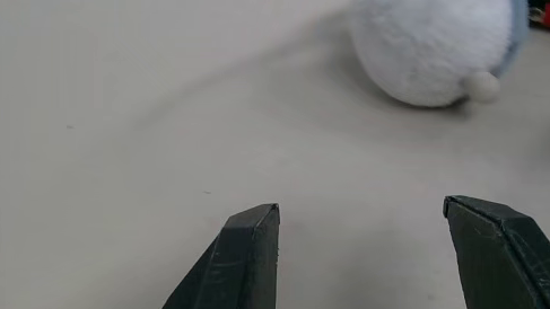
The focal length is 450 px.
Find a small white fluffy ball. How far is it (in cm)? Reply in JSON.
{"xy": [438, 14], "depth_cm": 16.9}
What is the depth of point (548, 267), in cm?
7.0
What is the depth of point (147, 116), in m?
0.21
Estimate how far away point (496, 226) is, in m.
0.08
